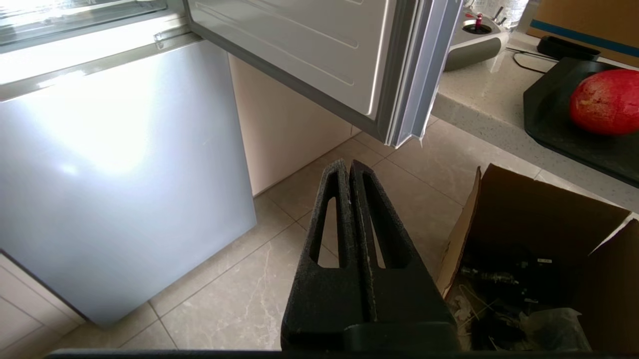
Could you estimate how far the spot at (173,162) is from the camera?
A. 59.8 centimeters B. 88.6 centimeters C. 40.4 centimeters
B. 88.6 centimeters
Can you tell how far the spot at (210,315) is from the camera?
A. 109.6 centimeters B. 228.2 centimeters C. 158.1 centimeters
A. 109.6 centimeters
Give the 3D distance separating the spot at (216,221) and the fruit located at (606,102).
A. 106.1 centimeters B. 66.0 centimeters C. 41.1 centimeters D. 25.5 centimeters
A. 106.1 centimeters
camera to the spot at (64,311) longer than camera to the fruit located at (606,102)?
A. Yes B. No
A. Yes
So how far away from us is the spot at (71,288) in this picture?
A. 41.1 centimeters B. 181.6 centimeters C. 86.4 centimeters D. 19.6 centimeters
C. 86.4 centimeters
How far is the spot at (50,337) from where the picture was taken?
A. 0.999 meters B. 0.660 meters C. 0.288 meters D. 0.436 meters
A. 0.999 meters
